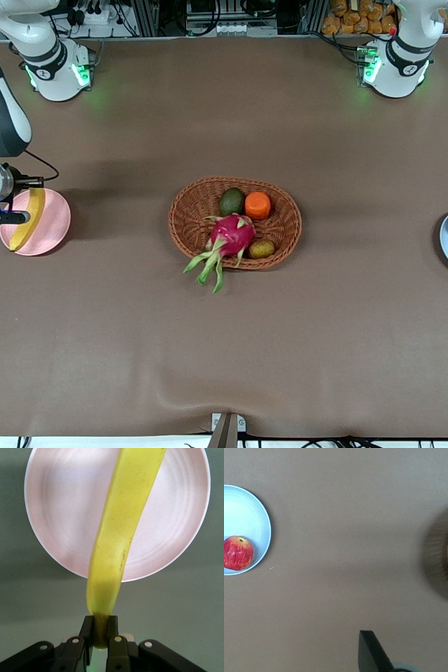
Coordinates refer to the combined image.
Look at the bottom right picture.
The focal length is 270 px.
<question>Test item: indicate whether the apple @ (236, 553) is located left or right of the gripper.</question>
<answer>Left</answer>
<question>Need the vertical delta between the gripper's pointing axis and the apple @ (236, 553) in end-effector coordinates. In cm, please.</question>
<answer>0.7cm up</answer>
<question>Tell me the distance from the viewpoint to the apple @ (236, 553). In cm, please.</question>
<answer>55.5cm</answer>
